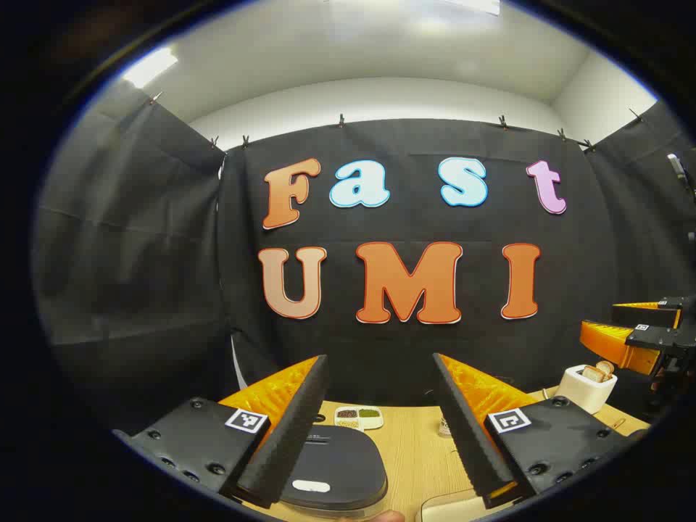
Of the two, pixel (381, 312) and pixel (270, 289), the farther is pixel (270, 289).
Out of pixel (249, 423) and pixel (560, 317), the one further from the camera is pixel (560, 317).
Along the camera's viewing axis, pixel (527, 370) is 548 millimetres out.
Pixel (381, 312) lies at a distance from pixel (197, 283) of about 799 millimetres.
